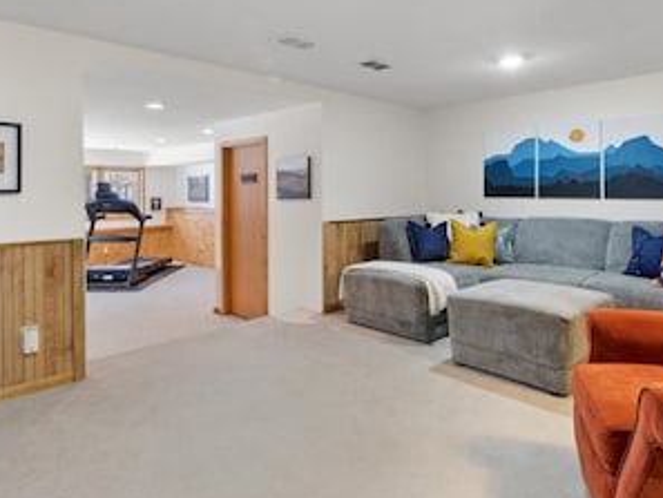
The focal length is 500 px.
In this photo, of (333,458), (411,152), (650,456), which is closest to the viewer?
(650,456)

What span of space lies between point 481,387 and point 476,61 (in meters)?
2.31

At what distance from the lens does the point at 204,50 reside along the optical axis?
3358 millimetres

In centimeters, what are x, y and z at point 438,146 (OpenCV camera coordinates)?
(126, -123, 568)

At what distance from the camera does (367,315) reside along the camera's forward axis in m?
4.40

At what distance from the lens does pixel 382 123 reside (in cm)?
522

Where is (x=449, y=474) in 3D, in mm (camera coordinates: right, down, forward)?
(499, 914, 2189)

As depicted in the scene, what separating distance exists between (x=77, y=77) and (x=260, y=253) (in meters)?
2.54

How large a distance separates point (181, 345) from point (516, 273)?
282 centimetres

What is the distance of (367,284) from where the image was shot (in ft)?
14.2

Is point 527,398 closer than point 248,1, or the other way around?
point 248,1

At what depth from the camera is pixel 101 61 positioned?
126 inches

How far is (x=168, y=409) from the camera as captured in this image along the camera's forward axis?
113 inches

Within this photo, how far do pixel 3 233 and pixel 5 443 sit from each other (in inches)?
45.9

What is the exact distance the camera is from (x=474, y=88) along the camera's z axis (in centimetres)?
458

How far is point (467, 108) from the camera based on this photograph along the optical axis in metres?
5.36

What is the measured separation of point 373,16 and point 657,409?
7.60ft

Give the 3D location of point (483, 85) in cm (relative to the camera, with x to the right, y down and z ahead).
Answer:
(142, -155, 448)

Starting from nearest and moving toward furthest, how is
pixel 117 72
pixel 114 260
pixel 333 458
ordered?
pixel 333 458 → pixel 117 72 → pixel 114 260

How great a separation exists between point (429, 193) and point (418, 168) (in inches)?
12.8

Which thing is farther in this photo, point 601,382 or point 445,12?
point 445,12

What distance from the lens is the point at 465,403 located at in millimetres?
2884

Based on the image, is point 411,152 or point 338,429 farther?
point 411,152
